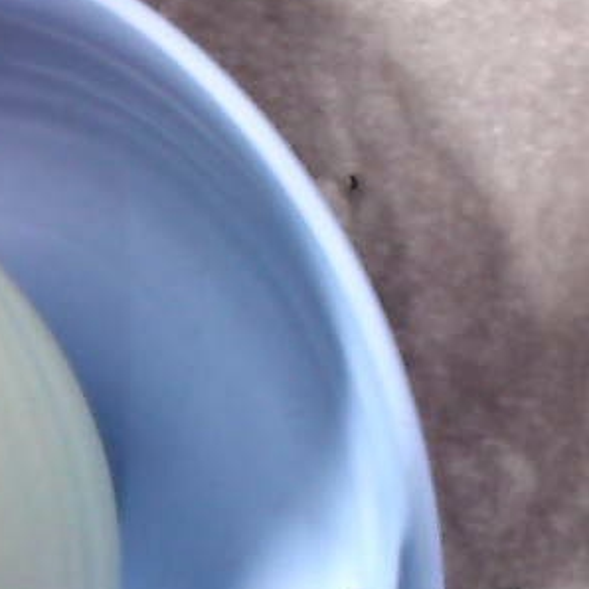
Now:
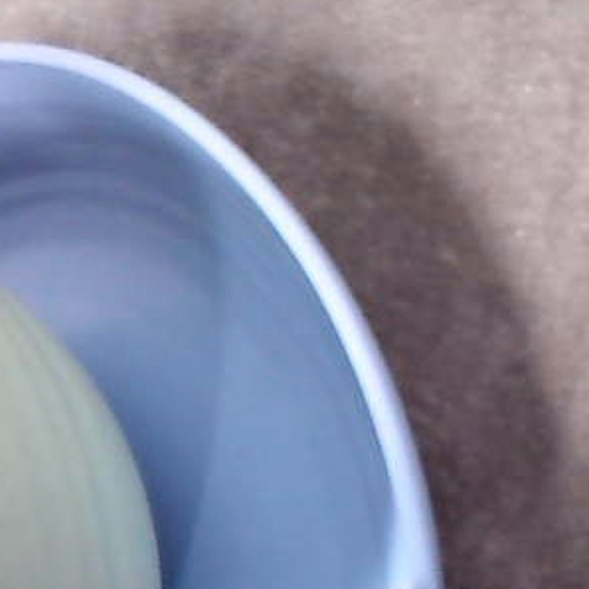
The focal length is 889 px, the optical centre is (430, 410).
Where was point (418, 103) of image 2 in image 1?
out of view
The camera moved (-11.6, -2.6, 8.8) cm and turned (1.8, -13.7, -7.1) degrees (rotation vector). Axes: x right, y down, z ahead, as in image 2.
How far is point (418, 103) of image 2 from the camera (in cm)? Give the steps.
In image 1: out of view, so can't triangulate
Estimated depth ~ 14.3 cm
